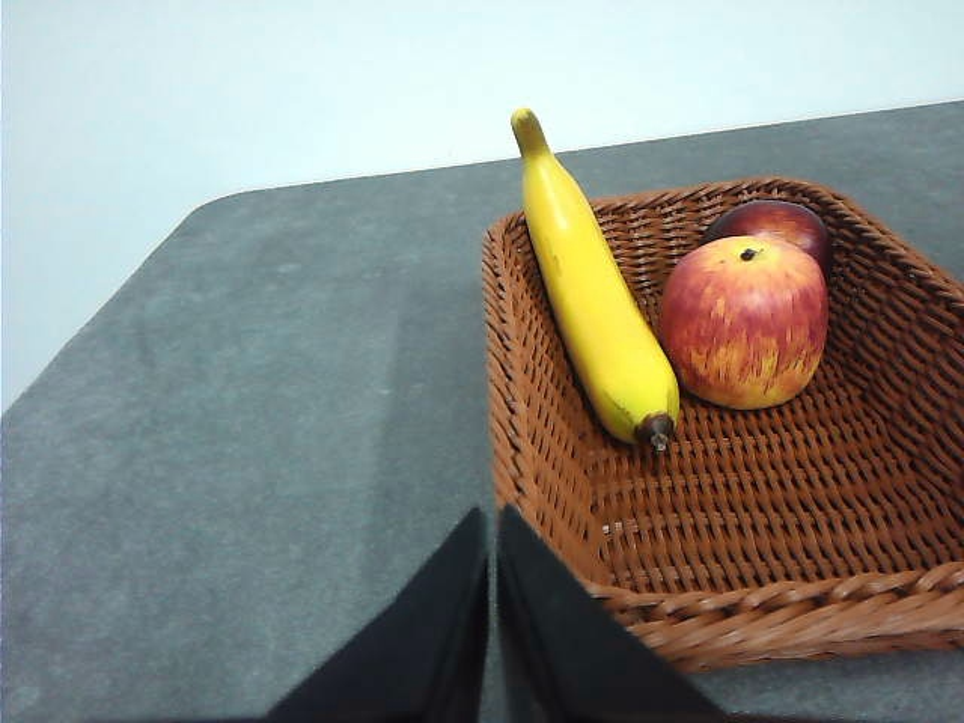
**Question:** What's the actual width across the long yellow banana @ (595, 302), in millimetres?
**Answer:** Approx. 37 mm.

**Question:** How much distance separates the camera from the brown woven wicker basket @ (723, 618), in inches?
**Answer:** Approx. 6.7 in.

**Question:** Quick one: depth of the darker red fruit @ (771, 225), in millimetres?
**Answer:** Approx. 327 mm.

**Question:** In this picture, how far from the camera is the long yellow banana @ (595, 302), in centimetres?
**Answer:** Approx. 31.9 cm.

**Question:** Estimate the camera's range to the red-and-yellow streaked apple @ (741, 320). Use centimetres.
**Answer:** Approx. 27.7 cm.

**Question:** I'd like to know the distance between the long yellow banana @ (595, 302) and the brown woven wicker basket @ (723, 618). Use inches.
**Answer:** Approx. 6.9 in.

